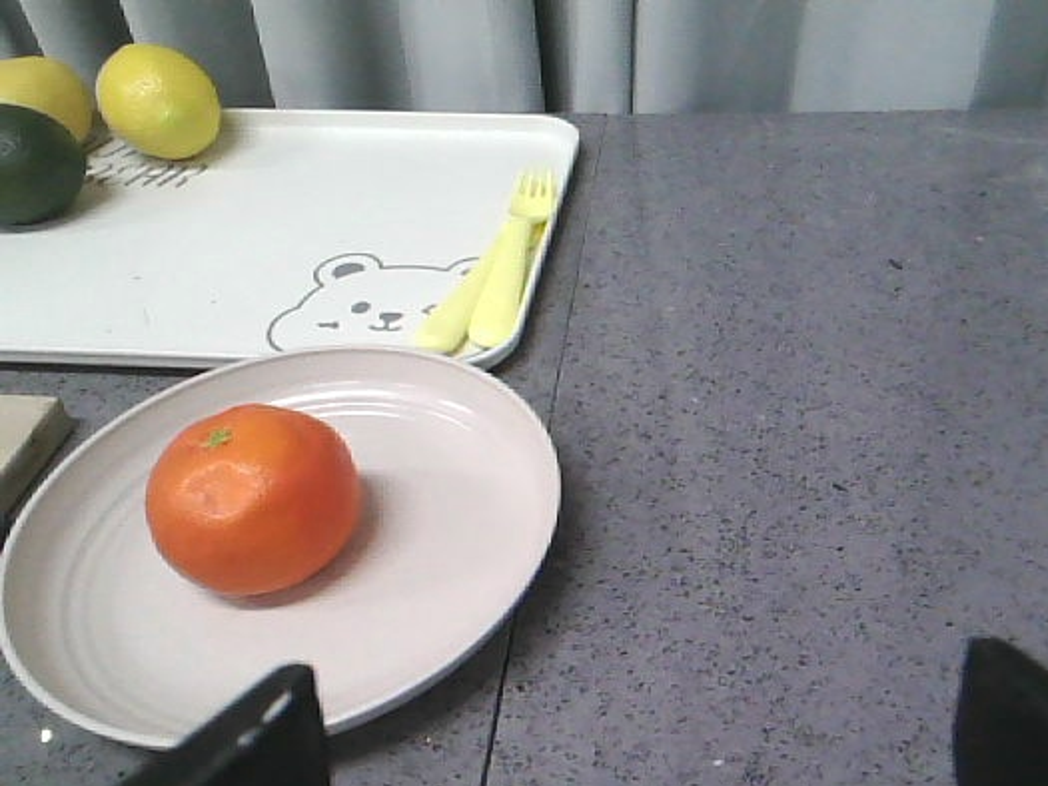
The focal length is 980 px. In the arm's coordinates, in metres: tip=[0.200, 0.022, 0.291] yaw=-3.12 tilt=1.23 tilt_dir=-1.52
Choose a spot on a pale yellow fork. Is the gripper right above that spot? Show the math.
Pale yellow fork: at (498, 268)
Where the gripper would land: below the picture
Error right in the picture ~ -0.087 m
Error up in the picture ~ 0.384 m
Picture right, in the arm's axes = (cos(yaw), sin(yaw)) = (cos(-3.12), sin(-3.12)) = (-1.000, -0.022)
Picture up, in the arm's axes = (-sin(yaw), cos(yaw)) = (0.022, -1.000)
Move = error right * picture right + error up * picture up = -0.087 * (-1.000, -0.022) + 0.384 * (0.022, -1.000) = (0.095, -0.382) m
New position = tip + move = (0.200, 0.022) + (0.095, -0.382) = (0.295, -0.360) m
Length of the move = sqrt(0.095**2 + (-0.382)**2) = 0.394 m
Lined up (within 0.02 m)? 0.394 >= 0.02, so no
